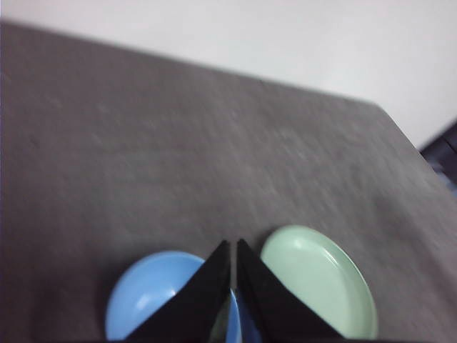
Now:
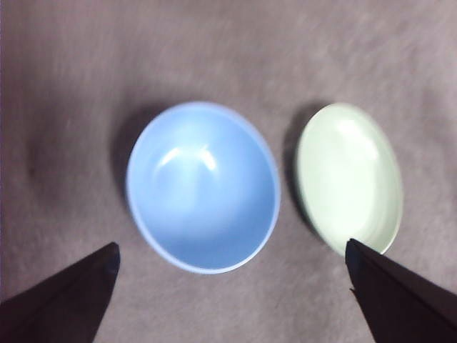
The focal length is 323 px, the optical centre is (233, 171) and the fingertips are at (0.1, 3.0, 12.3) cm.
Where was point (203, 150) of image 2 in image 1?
[173, 291]
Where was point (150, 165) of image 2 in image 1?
[127, 313]
